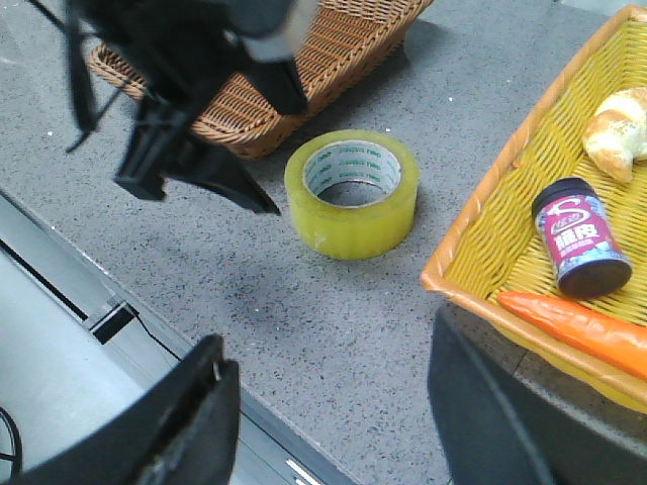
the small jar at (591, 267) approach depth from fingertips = 20.7 cm
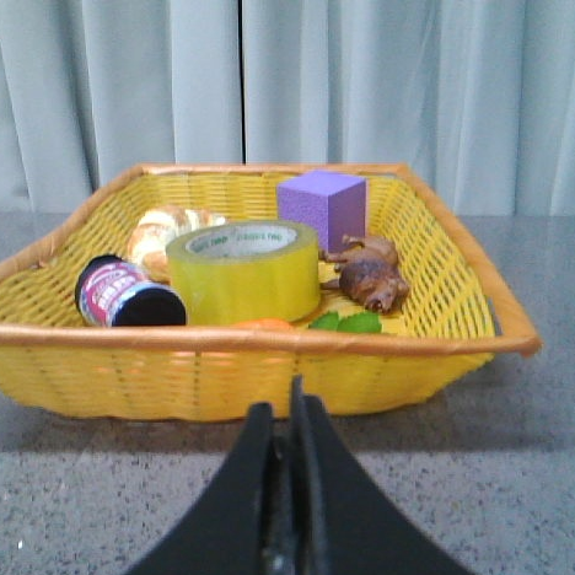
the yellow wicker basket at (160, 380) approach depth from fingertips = 15.1 cm
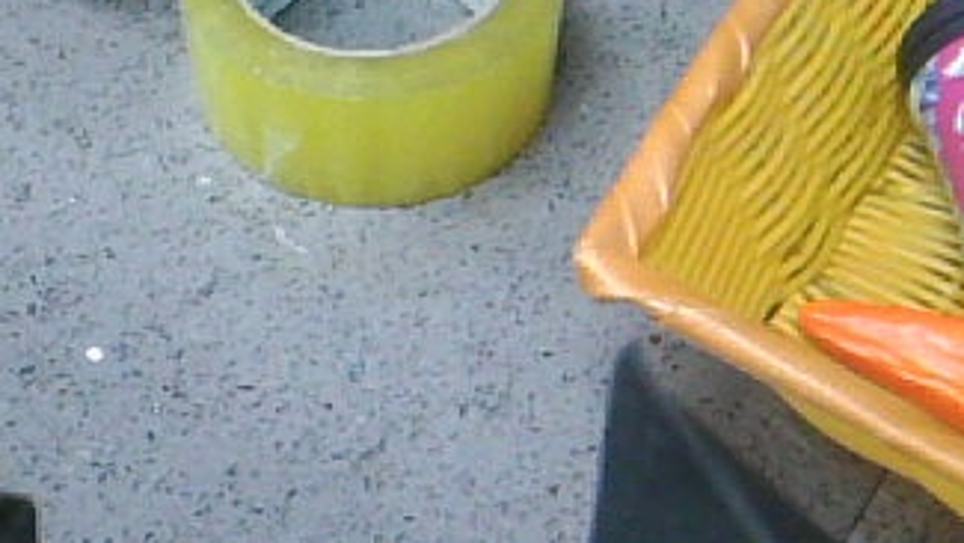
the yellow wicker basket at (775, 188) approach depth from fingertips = 23.8 cm
